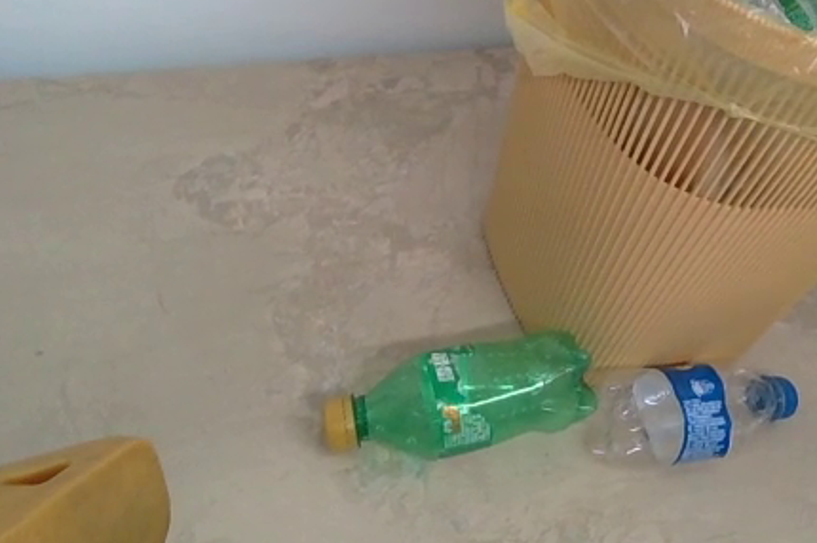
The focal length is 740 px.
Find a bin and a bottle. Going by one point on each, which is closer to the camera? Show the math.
Bin: at (703, 150), depth ≈ 35.1 cm
Bottle: at (455, 401), depth ≈ 42.0 cm
Compare the depths: 35.1 < 42.0
Closer to the camera: bin
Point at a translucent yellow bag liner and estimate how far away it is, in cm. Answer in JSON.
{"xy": [631, 16], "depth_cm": 32.4}
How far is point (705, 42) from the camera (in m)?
0.31
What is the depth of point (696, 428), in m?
0.47
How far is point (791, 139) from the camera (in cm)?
33.7
